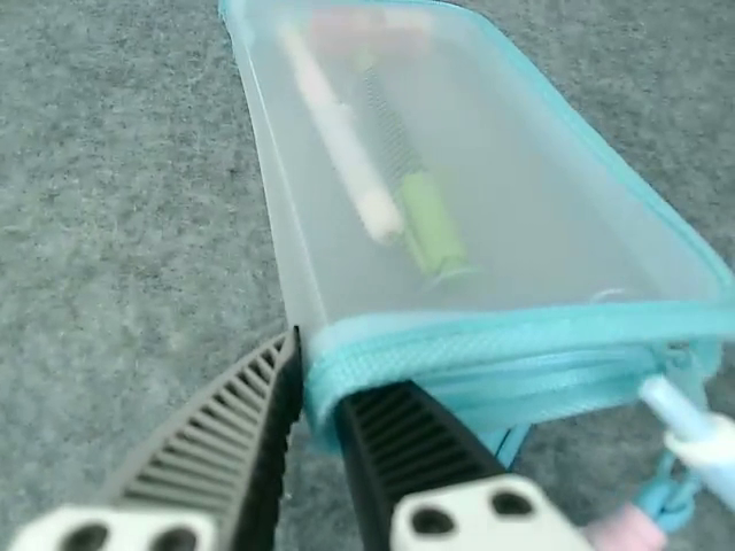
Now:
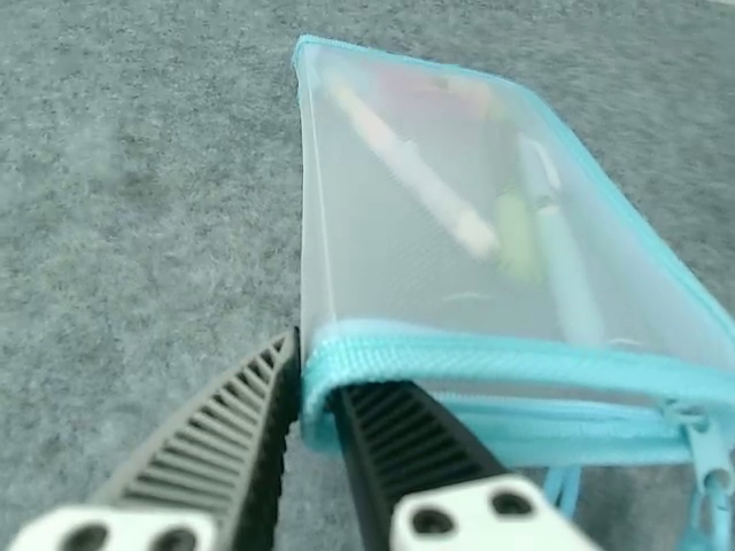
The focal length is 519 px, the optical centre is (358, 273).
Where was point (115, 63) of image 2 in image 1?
out of view
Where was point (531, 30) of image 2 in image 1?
out of view
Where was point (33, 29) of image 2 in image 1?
out of view
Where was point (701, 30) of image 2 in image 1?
out of view
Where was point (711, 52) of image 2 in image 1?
out of view
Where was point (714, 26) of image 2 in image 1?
out of view
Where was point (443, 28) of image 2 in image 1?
out of view
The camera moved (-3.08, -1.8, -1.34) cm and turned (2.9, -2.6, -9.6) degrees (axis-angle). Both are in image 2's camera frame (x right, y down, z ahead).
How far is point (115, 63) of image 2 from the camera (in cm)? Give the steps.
In image 1: out of view, so can't triangulate
Depth by eye ≈ 23.3 cm
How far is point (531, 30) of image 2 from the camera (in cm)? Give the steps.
In image 1: out of view, so can't triangulate
Depth by eye ≈ 31.6 cm
